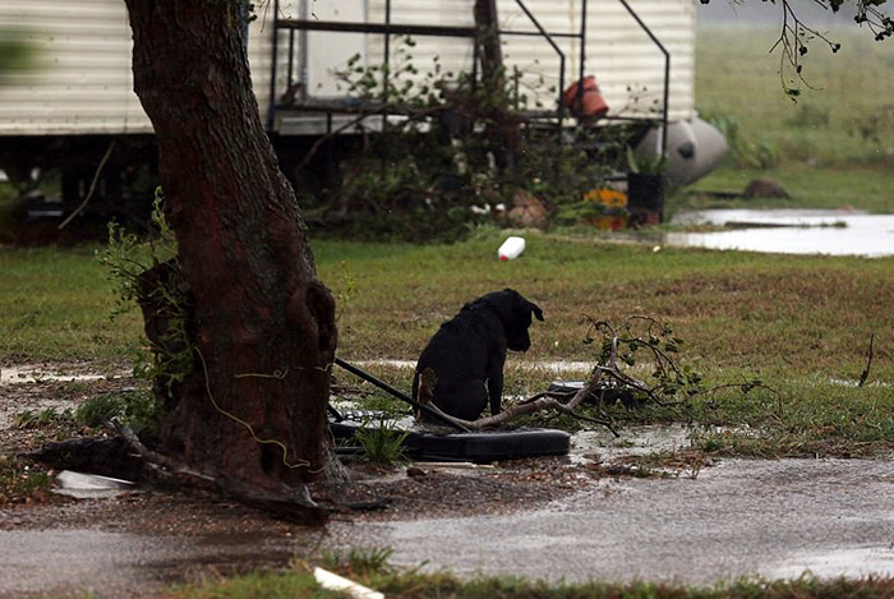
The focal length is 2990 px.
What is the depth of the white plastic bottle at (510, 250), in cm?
3100.0
